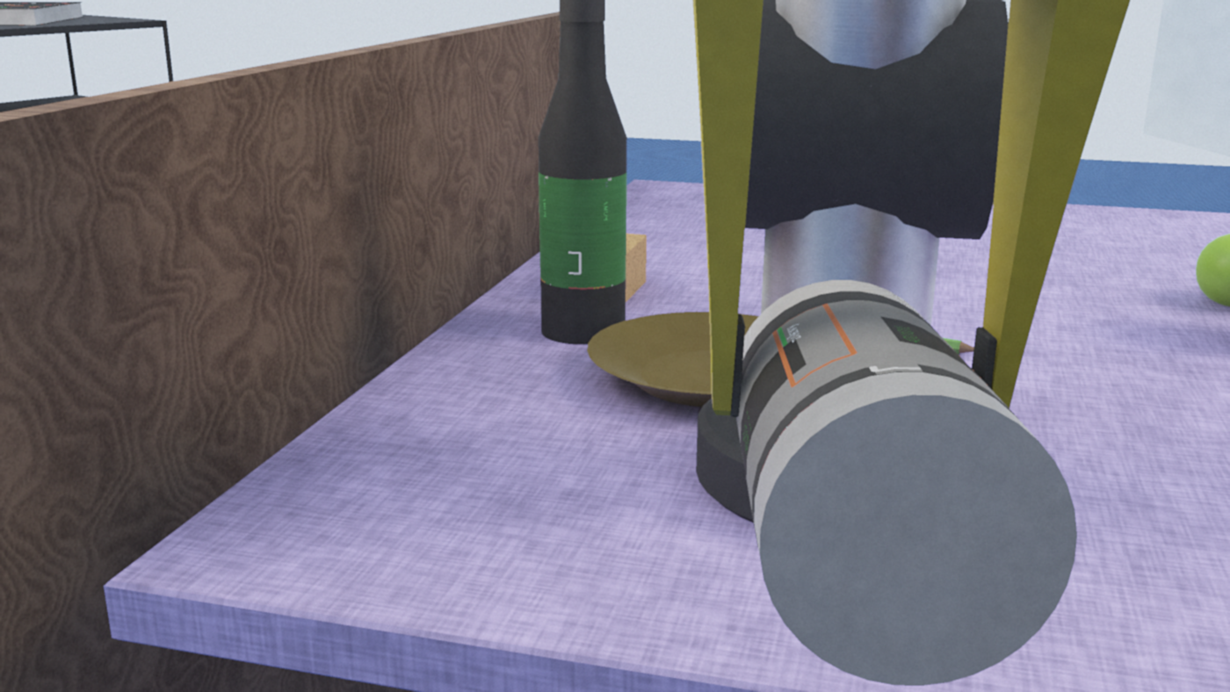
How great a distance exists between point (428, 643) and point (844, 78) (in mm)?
291

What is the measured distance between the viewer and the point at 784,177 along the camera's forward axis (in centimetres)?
51.4

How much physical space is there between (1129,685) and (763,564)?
0.297 metres

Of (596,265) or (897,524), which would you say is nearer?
(897,524)

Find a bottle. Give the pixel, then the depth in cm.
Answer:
(894,492), 20.7 cm

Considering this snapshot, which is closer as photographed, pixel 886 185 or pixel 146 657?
pixel 886 185

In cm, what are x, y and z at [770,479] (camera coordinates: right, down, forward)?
(2.8, 2.4, 21.3)

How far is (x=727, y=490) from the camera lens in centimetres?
56.7

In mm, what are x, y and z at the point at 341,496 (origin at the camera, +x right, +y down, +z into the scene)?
(-137, 75, 587)

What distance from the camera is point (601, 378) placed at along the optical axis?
2.450 feet

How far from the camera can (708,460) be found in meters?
0.579

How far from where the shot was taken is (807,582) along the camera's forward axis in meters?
0.212

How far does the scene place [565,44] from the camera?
2.501 feet

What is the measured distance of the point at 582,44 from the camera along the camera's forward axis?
2.487 ft

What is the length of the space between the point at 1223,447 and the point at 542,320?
43.2 centimetres

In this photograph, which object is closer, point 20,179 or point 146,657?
point 20,179

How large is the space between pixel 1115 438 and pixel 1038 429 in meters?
0.041

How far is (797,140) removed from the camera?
50.4 centimetres
